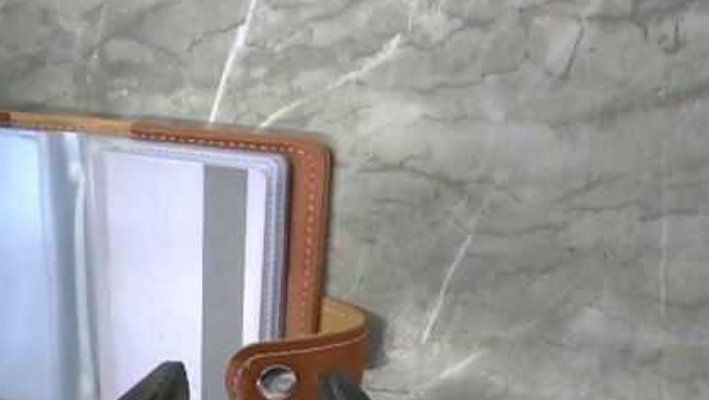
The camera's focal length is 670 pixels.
how far do the fingers have to go forward to get to the card holder at (80, 251)
Report lengths in inches.
Approx. 2.3 inches
Where along the depth axis is the brown leather wallet at (318, 344), counting from the camera in inches?
Approx. 6.5 inches
how far left-right is the card holder at (80, 251) relative to the hand
Report lengths in inches.
Left by 2.2 inches
The brown leather wallet at (318, 344) — left of the gripper or not? Reply YES or NO.
NO
